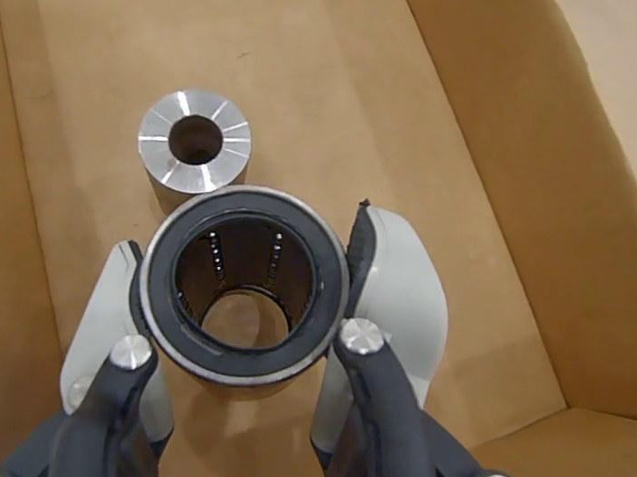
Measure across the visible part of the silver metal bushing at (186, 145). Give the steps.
Actual size ≈ 3.6 cm
Endpoints: (144, 163), (246, 121)
Size in pixels = √((246 - 144)² + (163 - 121)²) = 110 px
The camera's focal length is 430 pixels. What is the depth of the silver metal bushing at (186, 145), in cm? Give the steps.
Distance from the camera = focal length × actual size / size in pixels = 430 × 3.6 / 110 = 14.1 cm
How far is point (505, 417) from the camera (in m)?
0.18
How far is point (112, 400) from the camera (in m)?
0.08
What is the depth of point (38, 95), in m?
0.19
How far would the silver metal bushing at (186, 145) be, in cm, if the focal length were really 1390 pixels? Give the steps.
Distance from the camera = focal length × actual size / size in pixels = 1390 × 3.6 / 110 = 45.5 cm
